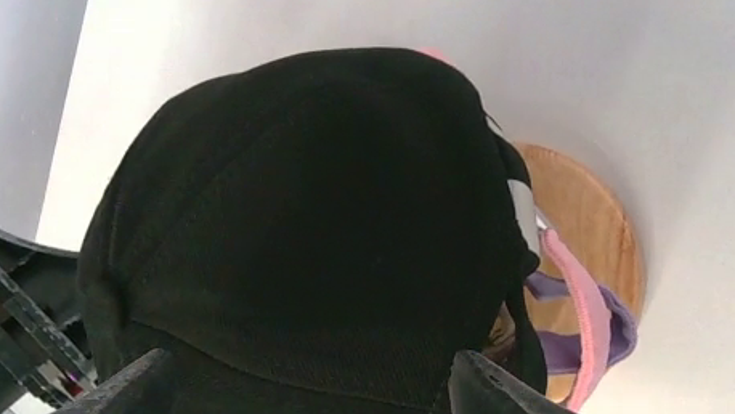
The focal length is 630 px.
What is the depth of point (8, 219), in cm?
68.1
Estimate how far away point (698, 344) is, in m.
0.31
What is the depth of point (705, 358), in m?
0.31
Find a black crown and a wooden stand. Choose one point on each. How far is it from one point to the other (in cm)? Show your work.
Black crown: pixel (315, 194), depth ≈ 17.0 cm
Wooden stand: pixel (592, 227), depth ≈ 33.3 cm
Gap in the image plane ≈ 14.7 cm
Depth gap = 33.3 − 17.0 = 16.3 cm
Total distance = √(gap in the image plane² + depth gap²) = √(14.7² + 16.3²) = 21.9 cm
